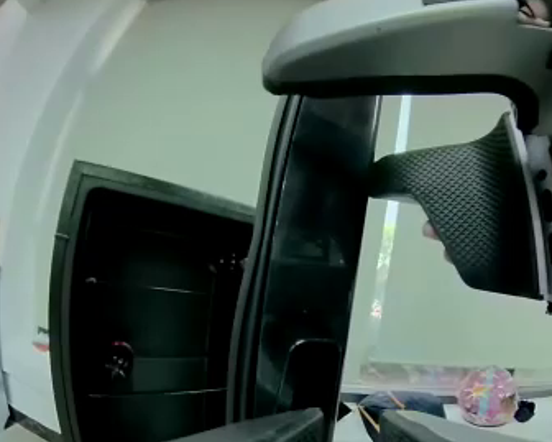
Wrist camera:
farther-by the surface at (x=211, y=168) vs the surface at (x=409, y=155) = 101 centimetres
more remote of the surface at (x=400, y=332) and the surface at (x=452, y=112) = The surface at (x=452, y=112)
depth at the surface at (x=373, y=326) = 90 centimetres
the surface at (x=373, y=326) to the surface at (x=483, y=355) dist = 61 centimetres
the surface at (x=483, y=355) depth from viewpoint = 77 centimetres
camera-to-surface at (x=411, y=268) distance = 93 centimetres
